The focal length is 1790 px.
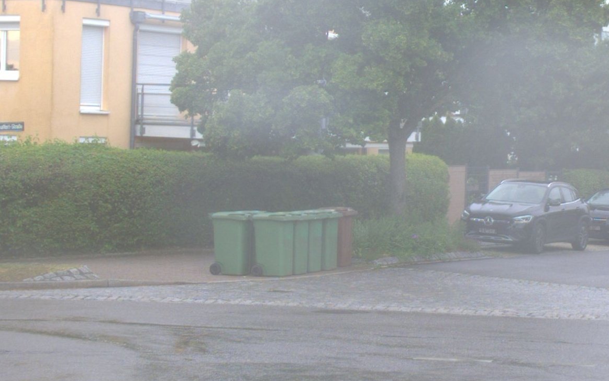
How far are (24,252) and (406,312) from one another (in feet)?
41.9

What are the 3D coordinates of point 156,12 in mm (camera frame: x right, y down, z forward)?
(-3569, -4244, 43256)

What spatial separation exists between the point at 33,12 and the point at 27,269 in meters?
13.0

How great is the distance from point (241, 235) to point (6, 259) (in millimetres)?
6601

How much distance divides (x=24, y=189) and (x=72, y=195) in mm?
909

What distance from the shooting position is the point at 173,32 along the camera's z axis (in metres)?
43.8

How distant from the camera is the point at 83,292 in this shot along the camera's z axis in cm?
2790

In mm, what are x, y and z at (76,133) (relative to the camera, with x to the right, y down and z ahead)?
(-5193, -1291, 41081)

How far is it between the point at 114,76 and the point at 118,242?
328 inches

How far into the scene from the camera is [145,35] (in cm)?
4292

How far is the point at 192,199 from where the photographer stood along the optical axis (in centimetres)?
3529

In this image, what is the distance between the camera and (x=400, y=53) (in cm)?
3196

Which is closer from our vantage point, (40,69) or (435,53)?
(435,53)

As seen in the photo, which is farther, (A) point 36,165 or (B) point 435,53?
(A) point 36,165

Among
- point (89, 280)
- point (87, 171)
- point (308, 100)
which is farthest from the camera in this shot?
point (87, 171)

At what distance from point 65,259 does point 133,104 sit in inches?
332

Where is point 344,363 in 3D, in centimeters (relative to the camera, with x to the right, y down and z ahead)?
(38, 165, 1723)

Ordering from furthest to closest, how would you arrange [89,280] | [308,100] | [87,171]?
[87,171], [308,100], [89,280]

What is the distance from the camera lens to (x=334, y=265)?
103 feet

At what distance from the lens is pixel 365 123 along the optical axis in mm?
32264

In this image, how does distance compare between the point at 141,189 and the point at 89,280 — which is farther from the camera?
the point at 141,189

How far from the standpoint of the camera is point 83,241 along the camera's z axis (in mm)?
34721

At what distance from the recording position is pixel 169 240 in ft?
116
